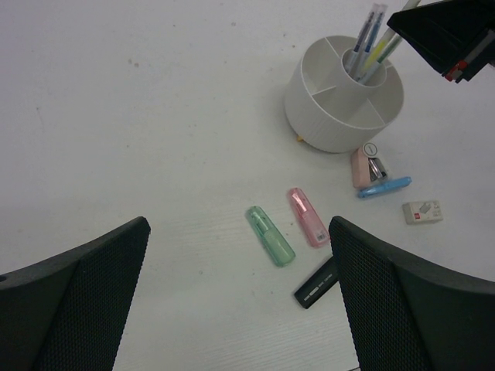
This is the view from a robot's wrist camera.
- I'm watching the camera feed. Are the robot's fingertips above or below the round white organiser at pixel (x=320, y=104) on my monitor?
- Below
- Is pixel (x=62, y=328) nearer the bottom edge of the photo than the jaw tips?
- Yes
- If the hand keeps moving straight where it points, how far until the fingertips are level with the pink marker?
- Around 14 centimetres
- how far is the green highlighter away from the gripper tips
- Around 24 centimetres
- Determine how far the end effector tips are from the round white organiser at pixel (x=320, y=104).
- Around 30 centimetres
